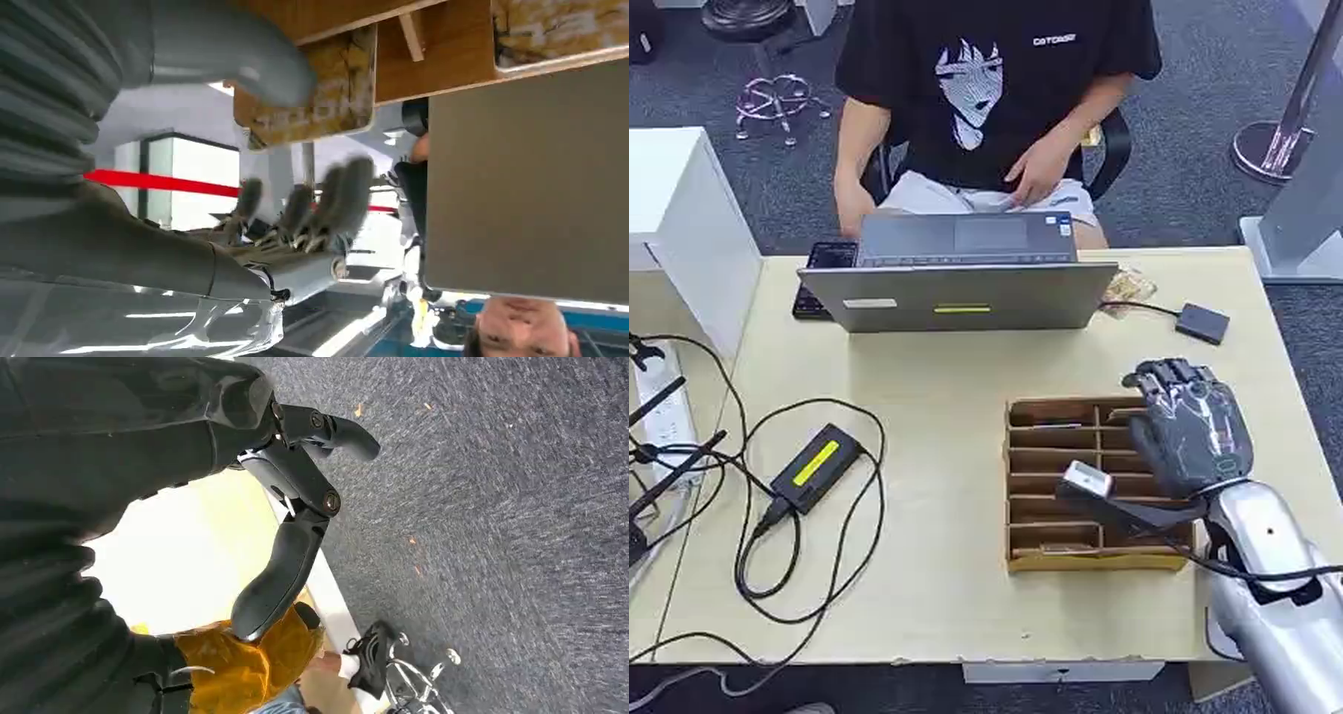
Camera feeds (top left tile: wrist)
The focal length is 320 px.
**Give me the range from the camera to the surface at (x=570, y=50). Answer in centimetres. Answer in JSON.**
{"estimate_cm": 7.7}

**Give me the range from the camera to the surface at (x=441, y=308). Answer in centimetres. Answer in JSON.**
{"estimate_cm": 187.7}

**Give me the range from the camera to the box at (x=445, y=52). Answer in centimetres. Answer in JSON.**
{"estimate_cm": 12.5}

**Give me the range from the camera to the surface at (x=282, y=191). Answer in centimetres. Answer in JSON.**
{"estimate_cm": 144.1}

